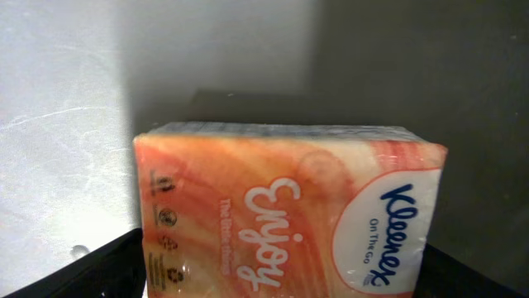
In 3D, how far are the fingertips from the packet seen at <287, 207>? (in mm)
=> It's 36 millimetres.
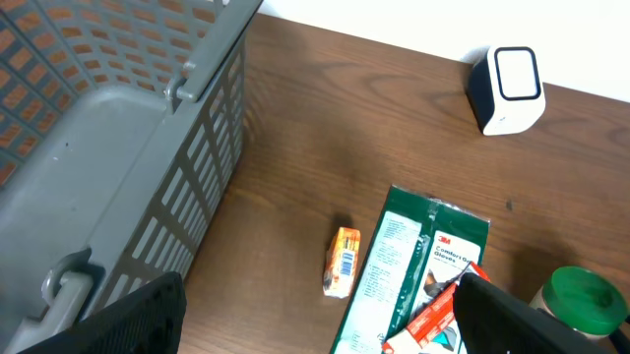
In 3D, how far are the fingertips from the green-lidded container seen at <578, 296>? (in mm)
=> It's 368 millimetres.
